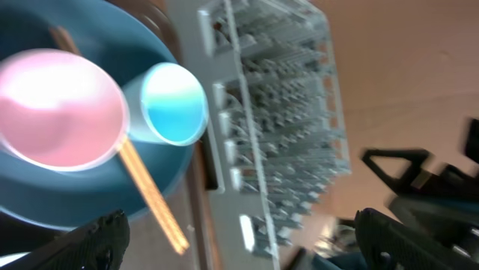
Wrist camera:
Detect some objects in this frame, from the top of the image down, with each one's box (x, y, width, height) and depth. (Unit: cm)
blue bowl: [0, 0, 193, 230]; 24.2 cm
gray metal rack: [166, 0, 184, 270]; 53.5 cm
wooden chopsticks: [50, 27, 139, 227]; 23.5 cm
pink cup: [0, 49, 129, 123]; 16.1 cm
light blue cup: [123, 63, 85, 83]; 26.4 cm

